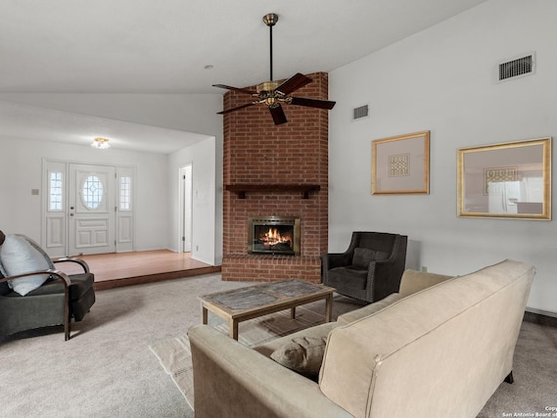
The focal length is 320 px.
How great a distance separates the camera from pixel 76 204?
258 inches

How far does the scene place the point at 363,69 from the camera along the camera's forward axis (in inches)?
177

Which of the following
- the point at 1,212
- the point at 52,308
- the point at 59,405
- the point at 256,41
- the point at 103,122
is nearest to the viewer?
the point at 59,405

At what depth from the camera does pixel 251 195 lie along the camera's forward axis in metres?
5.08

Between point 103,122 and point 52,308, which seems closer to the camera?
point 52,308

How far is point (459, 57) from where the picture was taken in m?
3.55

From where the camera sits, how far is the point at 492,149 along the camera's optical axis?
3.31 metres

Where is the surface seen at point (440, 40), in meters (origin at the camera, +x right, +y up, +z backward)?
(1.88, 1.96, -3.70)

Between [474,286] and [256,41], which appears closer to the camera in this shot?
[474,286]

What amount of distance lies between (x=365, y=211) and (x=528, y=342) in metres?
2.28

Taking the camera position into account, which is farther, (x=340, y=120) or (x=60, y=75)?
(x=340, y=120)

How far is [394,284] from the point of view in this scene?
11.7ft

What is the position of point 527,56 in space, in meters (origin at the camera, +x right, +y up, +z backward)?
(2.40, 1.48, -3.10)

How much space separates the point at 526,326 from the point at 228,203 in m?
4.02

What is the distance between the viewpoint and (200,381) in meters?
1.38

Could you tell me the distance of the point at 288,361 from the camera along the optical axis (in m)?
1.19

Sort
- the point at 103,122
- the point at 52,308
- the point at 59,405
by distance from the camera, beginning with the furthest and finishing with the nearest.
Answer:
the point at 103,122 > the point at 52,308 > the point at 59,405

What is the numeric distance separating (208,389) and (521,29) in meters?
4.08

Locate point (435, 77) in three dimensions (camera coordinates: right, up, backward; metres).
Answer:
(1.85, 1.55, -3.77)

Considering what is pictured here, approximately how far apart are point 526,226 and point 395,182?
1.45 meters

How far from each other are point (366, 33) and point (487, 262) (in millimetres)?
2916

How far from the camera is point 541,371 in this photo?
224 cm

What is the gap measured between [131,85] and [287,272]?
3409 mm
